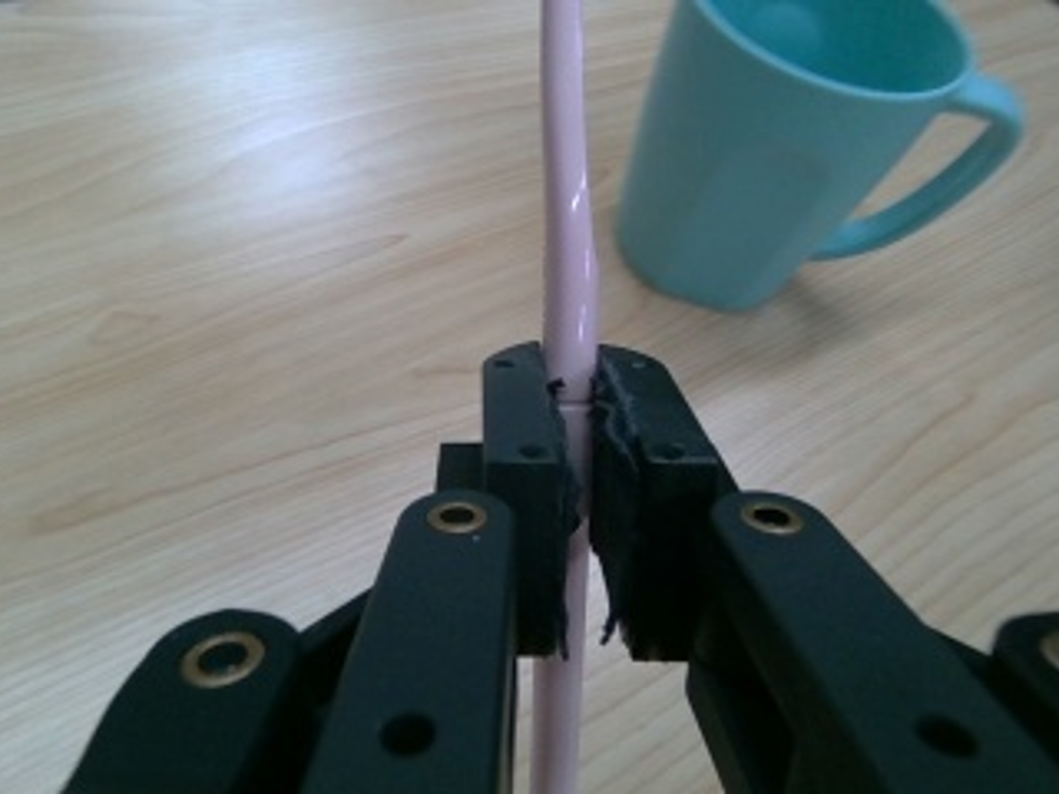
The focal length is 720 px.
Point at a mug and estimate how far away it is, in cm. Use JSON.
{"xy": [789, 150], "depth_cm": 20.8}
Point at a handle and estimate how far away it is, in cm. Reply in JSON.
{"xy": [564, 249], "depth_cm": 10.1}
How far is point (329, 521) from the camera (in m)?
0.204
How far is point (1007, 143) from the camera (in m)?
0.221
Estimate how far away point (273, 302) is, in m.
0.243
